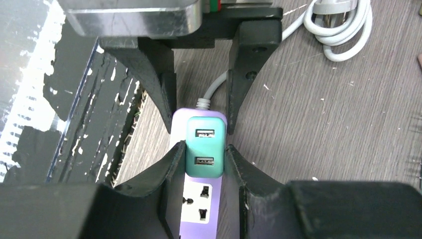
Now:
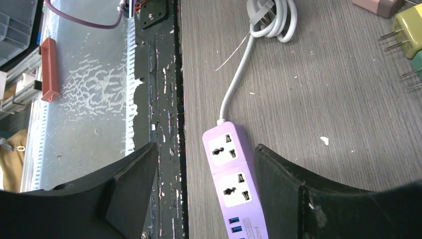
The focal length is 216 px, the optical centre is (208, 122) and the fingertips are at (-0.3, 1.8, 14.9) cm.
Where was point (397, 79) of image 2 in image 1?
[405, 158]
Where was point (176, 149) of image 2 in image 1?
[128, 100]
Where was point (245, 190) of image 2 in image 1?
[205, 209]
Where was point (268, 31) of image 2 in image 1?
[324, 35]
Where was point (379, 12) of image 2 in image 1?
out of view
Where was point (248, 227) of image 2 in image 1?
out of view
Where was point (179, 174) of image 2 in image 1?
[119, 136]
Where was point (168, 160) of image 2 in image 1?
[108, 109]
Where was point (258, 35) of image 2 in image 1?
[311, 28]
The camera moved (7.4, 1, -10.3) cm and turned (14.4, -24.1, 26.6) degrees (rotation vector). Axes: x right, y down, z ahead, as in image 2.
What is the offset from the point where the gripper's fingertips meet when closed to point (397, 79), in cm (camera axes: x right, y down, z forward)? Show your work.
Match in image 1: (405, 158)
Lens distortion: small
Without the rotation = (405, 158) rotated by (-14.4, 24.1, -26.6) degrees = (721, 58)
Shift in x = 721 − 397 = 324 px
Pixels from centre = 721 − 208 = 513 px
Depth = (focal length × move right − pixels from centre × move ahead) ÷ shift = (216 × 7.4 − 513 × (-10.3)) ÷ 324 = (1598.4 − (-5283.9)) ÷ 324 = 6882.3 ÷ 324 = 21.2 cm
Right of the camera ≈ 18.8 cm
Down from the camera ≈ -4.3 cm
Offset = (right, down, depth) − fingertips = (18.8, -4.3, 21.2) − (-0.3, 1.8, 14.9) = (19.1, -6.1, 6.3) cm
Would closing now pinch that exact spot? no
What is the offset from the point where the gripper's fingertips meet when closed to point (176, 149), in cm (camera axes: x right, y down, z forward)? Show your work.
Match in image 1: (128, 100)
Lens distortion: small
Without the rotation = (128, 100) rotated by (-14.4, 24.1, -26.6) degrees = (230, 169)
Shift in x = 230 − 176 = 54 px
Pixels from centre = 230 − 208 = 22 px
Depth = (focal length × move right − pixels from centre × move ahead) ÷ shift = (216 × 7.4 − 22 × (-10.3)) ÷ 54 = (1598.4 − (-226.6)) ÷ 54 = 1825 ÷ 54 = 33.8 cm
Right of the camera = (x − centre x) × depth ÷ focal length = (176 − 208) × 33.8 ÷ 216 = -5.0 cm
Down from the camera = (y − centre y) × depth ÷ focal length = (149 − 122) × 33.8 ÷ 216 = 4.2 cm
Offset = (right, down, depth) − fingertips = (-5.0, 4.2, 33.8) − (-0.3, 1.8, 14.9) = (-4.7, 2.4, 18.9) cm
Would closing now pinch that exact spot? no
